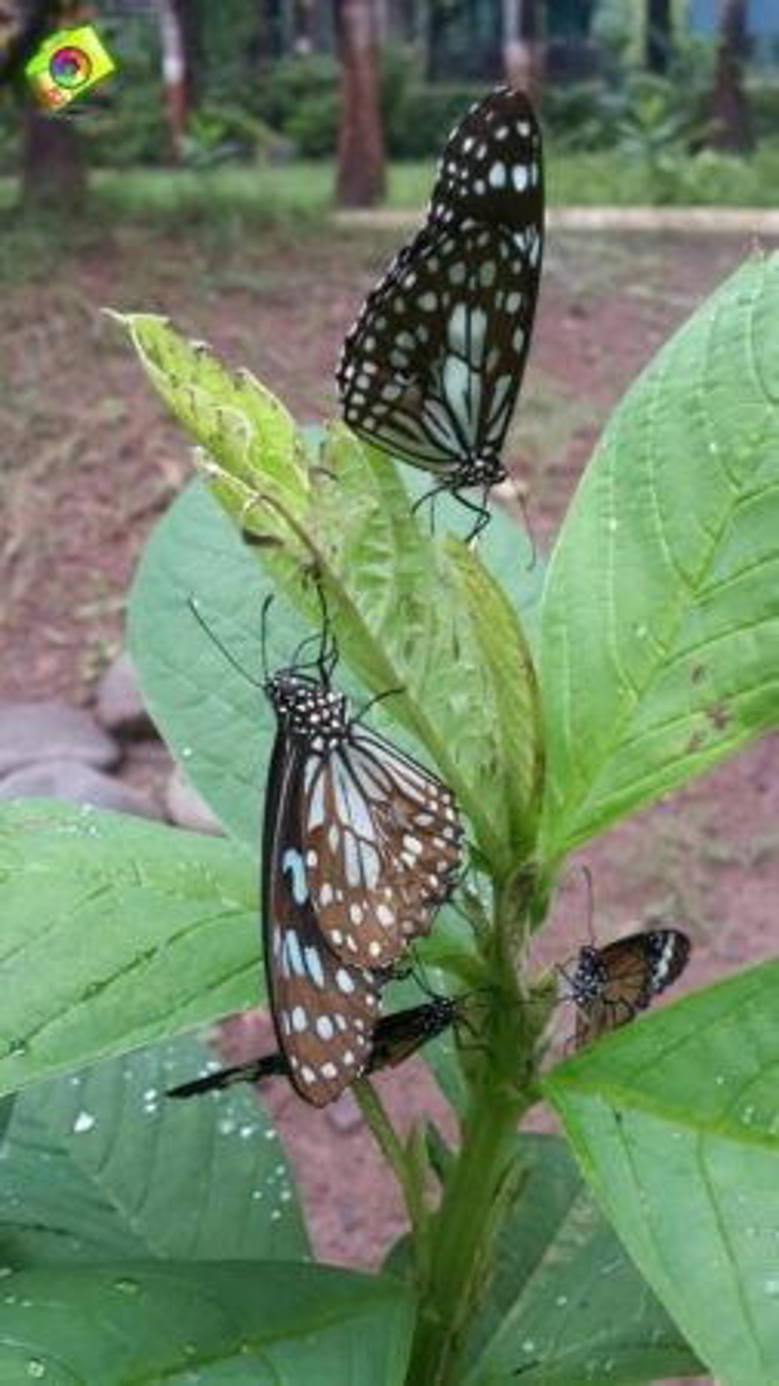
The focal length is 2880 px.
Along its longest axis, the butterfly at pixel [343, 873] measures 5.5cm.
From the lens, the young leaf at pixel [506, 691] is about 33.7cm away.
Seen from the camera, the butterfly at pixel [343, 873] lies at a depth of 33.7cm.
